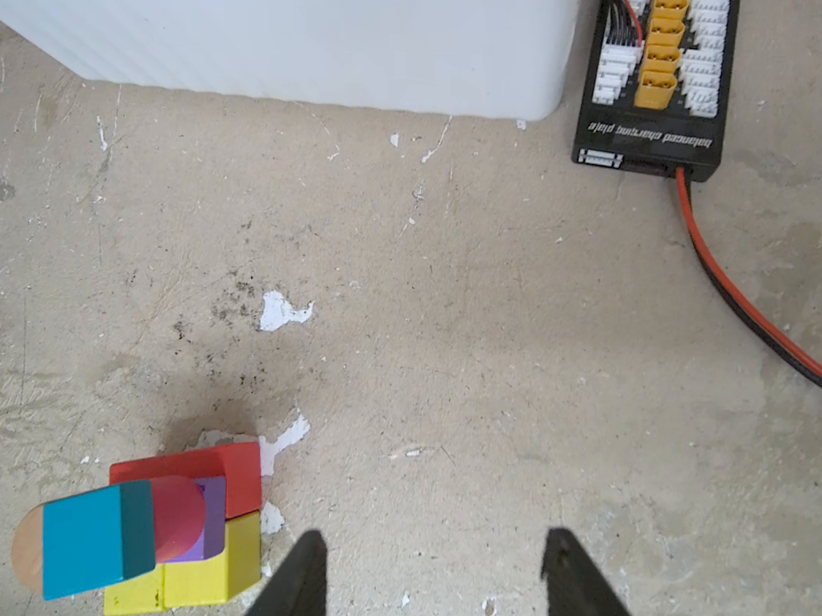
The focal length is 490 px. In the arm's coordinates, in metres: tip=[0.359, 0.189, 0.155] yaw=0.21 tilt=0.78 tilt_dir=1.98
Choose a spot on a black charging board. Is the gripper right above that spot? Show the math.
Black charging board: at (663, 42)
Spot straight below the gripper: (484, 486)
Offset right in the picture ≈ 0.097 m
Offset up in the picture ≈ 0.196 m
Picture right, in the arm's axes = (cos(yaw), sin(yaw)) = (cos(0.21), sin(0.21)) = (0.978, 0.208)
Picture up, in the arm's axes = (-sin(yaw), cos(yaw)) = (-0.208, 0.978)
Move = offset right × picture right + offset up × picture up = 0.097 × (0.978, 0.208) + 0.196 × (-0.208, 0.978) = (0.054, 0.212) m
Target = tip + move = (0.359, 0.189) + (0.054, 0.212) = (0.413, 0.401) m
Length of the move = √(0.054² + 0.212²) = 0.219 m
Lined up (within 0.02 m)? 0.219 ≥ 0.02, so no
